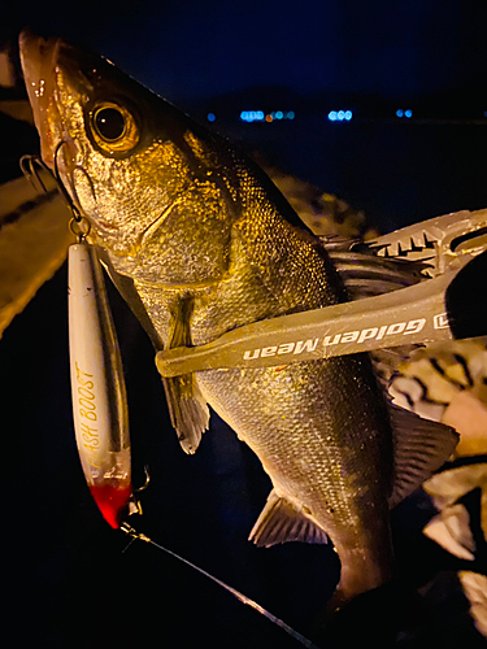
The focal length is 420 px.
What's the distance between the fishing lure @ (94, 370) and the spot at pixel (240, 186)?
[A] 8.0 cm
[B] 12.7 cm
A
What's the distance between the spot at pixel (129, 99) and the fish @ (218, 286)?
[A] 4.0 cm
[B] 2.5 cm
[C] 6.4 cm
C
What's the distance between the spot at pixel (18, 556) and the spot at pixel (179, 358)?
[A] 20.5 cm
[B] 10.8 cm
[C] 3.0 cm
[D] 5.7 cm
B
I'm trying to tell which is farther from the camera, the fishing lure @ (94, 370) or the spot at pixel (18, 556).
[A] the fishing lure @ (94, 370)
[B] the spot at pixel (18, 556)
B
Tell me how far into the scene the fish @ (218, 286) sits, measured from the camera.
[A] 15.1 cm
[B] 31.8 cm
A
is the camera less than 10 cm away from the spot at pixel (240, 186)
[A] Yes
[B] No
B
